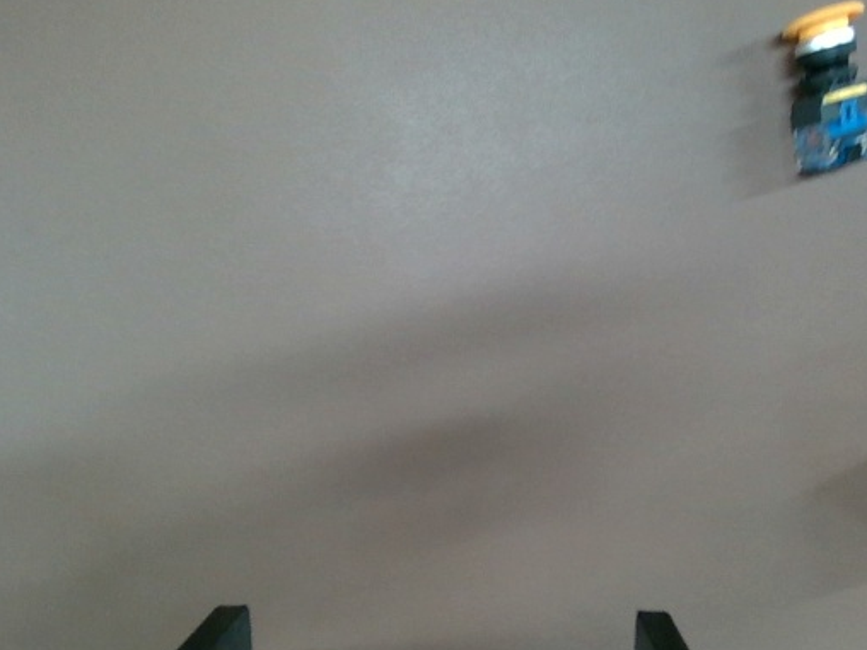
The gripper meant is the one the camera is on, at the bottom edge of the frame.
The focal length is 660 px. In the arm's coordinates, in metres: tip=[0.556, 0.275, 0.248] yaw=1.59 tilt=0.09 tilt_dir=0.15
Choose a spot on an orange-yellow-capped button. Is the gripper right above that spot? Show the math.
Orange-yellow-capped button: at (830, 86)
Where the gripper would land: (466, 401)
Offset right in the picture ≈ 0.195 m
Offset up in the picture ≈ 0.176 m
Picture right, in the arm's axes = (cos(yaw), sin(yaw)) = (cos(1.59), sin(1.59)) = (-0.019, 1.000)
Picture up, in the arm's axes = (-sin(yaw), cos(yaw)) = (-1.000, -0.019)
Move = offset right * picture right + offset up * picture up = 0.195 * (-0.019, 1.000) + 0.176 * (-1.000, -0.019) = (-0.180, 0.192) m
Target = tip + move = (0.556, 0.275) + (-0.180, 0.192) = (0.376, 0.467) m
Length of the move = sqrt((-0.180)^2 + 0.192^2) = 0.263 m
Lined up (within 0.02 m)? 0.263 >= 0.02, so no
